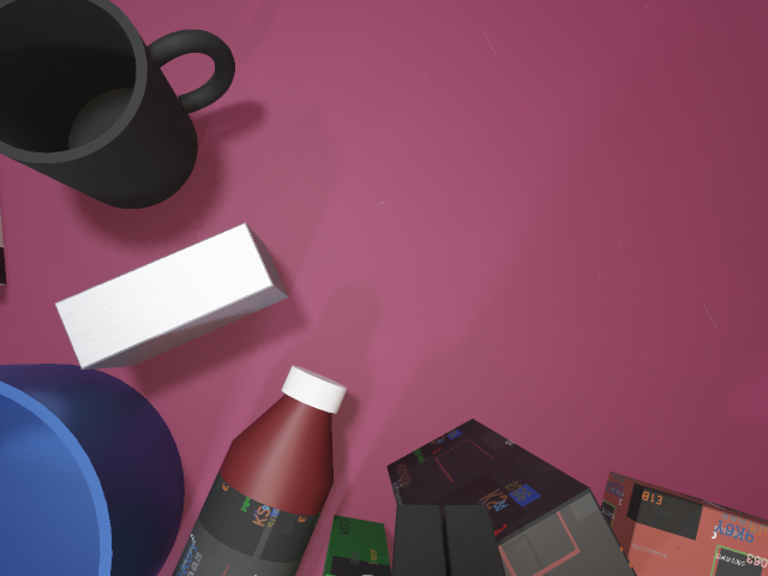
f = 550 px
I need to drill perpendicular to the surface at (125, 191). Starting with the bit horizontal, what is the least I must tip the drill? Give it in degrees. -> 2
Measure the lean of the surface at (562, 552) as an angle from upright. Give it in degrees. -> 90
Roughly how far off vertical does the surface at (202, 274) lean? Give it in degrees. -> 90
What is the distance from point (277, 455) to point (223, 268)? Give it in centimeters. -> 9
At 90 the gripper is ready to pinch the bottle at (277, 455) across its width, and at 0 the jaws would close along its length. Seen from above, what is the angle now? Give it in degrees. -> 67
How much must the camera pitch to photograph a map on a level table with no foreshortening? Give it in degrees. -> 7
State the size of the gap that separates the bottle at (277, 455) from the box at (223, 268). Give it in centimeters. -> 4
